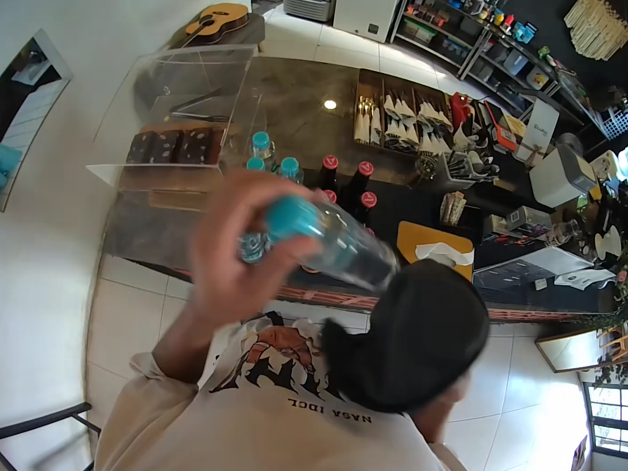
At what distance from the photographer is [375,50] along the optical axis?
7.168ft

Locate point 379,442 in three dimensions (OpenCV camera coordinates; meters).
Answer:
(0.061, 0.184, 0.189)

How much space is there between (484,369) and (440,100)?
1.723m

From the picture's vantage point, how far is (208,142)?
52.1 centimetres

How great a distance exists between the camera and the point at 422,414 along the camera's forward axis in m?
0.300

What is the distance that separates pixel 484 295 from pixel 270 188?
0.754 meters

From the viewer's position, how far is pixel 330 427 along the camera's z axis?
19.7 cm

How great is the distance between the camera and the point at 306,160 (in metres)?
0.711

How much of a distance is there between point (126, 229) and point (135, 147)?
0.226 m

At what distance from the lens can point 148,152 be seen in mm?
499

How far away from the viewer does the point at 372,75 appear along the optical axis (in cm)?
86.7

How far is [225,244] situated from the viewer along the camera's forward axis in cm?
17.2

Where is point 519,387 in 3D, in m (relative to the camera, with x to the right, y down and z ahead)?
(1.581, 1.121, 1.397)

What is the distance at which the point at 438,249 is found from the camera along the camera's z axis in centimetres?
53.2

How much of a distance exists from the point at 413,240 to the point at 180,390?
52.3cm

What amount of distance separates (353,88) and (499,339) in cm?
186.1

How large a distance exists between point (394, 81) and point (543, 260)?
0.795 meters

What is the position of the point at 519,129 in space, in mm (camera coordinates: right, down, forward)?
(745, -396, 732)
